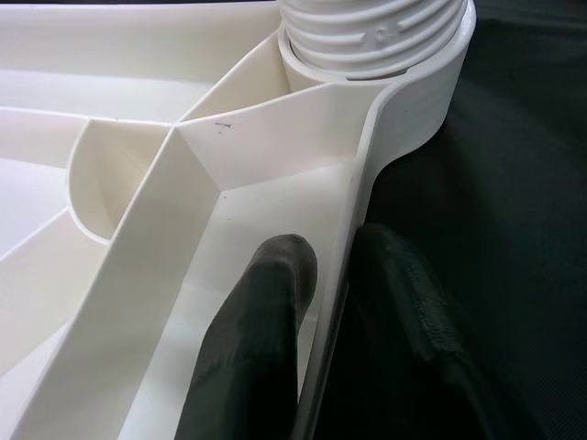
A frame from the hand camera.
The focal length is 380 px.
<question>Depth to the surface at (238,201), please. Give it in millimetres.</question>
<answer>154 millimetres.</answer>
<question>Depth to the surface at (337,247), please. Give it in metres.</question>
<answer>0.083 metres.</answer>
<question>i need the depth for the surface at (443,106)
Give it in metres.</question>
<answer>0.133 metres.</answer>
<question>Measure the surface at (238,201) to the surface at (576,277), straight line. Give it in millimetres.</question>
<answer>122 millimetres.</answer>
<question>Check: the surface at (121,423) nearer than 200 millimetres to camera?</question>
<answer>Yep.</answer>
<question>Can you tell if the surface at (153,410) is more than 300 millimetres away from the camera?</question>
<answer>Nope.</answer>
